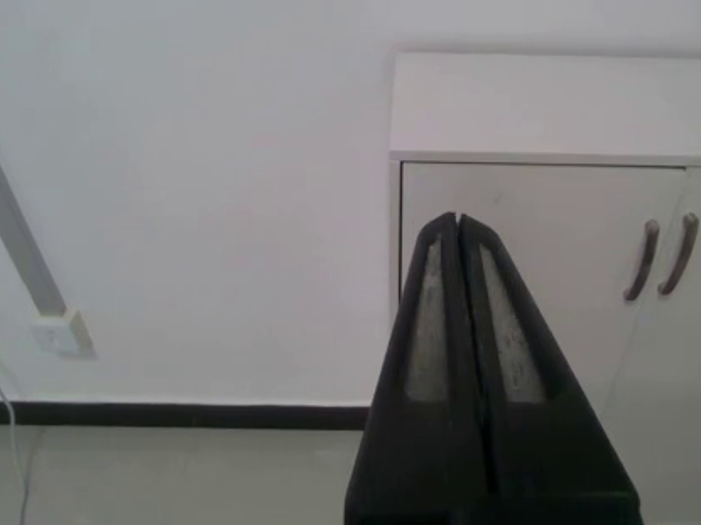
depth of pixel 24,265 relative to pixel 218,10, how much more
around 8.6 inches
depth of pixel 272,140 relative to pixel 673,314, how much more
around 8.2 inches
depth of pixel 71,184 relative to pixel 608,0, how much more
around 7.6 inches
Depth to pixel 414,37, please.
around 23.6 inches
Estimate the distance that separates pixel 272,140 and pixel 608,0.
around 16.3 inches
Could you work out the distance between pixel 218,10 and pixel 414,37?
around 8.3 inches
